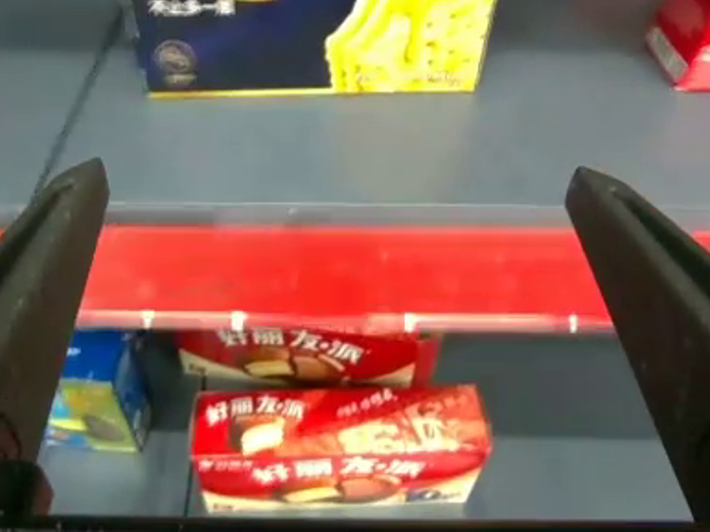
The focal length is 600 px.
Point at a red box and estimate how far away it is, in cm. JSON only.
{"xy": [377, 446], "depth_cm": 48.0}
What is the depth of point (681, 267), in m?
0.093
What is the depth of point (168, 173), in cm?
25.4
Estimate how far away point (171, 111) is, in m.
0.285
